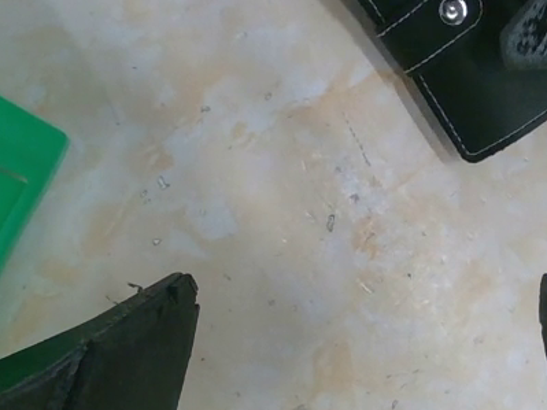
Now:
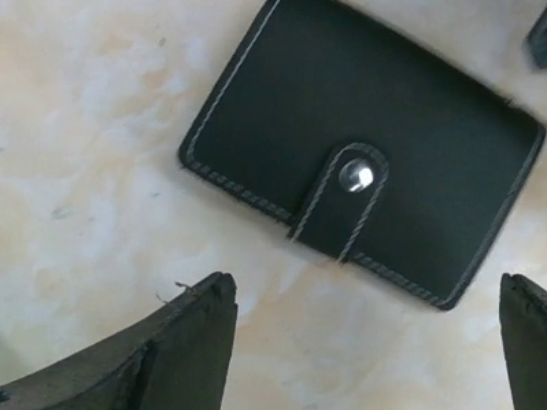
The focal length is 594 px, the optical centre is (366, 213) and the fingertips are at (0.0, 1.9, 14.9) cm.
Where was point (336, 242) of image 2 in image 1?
[409, 58]
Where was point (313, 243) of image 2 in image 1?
[391, 48]
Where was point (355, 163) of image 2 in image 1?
out of view
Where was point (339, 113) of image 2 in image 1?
out of view
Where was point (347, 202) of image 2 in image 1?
[434, 29]
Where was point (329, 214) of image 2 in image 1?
[412, 34]
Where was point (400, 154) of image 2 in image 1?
[494, 5]
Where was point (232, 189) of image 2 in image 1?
out of view
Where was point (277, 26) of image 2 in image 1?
out of view
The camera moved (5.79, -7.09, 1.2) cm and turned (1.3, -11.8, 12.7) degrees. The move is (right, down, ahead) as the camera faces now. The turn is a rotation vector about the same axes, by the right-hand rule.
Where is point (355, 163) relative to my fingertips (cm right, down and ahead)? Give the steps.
Match in image 1: out of view, so can't triangulate
Estimated depth: about 18.9 cm
Right of the camera = (x - centre x) * depth / focal length = (355 - 366) * 18.9 / 594 = -0.3 cm
Down from the camera = (y - centre y) * depth / focal length = (163 - 213) * 18.9 / 594 = -1.6 cm
From the fingertips = (right, down, depth) - fingertips = (-0.3, -1.6, 18.9) - (0.0, 1.9, 14.9) = (-0.3, -3.5, 4.0) cm
Would closing now pinch that exact spot? no
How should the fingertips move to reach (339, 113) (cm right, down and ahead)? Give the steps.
Match in image 1: out of view, so can't triangulate
Estimated depth: about 19.2 cm
Right of the camera = (x - centre x) * depth / focal length = (339 - 366) * 19.2 / 594 = -0.9 cm
Down from the camera = (y - centre y) * depth / focal length = (113 - 213) * 19.2 / 594 = -3.2 cm
From the fingertips = (right, down, depth) - fingertips = (-0.9, -3.2, 19.2) - (0.0, 1.9, 14.9) = (-0.9, -5.1, 4.3) cm
Would closing now pinch that exact spot? no
